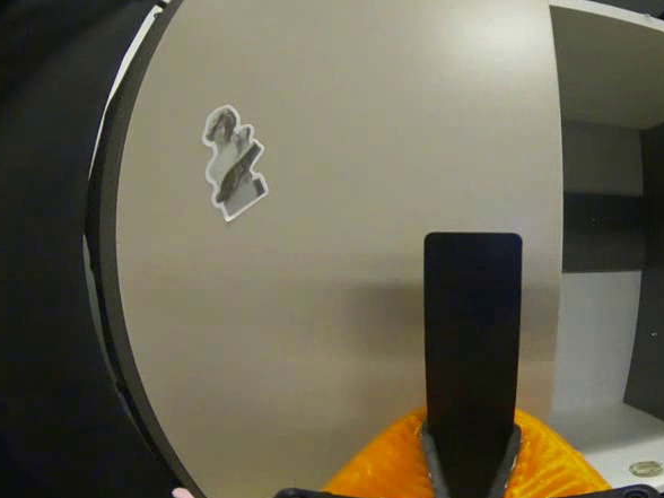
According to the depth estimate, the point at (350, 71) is 0.17 m from the camera.
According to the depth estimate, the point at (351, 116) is 0.17 m from the camera.
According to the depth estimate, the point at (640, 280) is 0.34 m from the camera.
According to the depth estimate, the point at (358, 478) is 0.09 m from the camera.
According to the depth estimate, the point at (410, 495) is 0.08 m from the camera.
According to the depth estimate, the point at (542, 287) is 0.15 m from the camera.
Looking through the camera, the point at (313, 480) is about 0.19 m away.
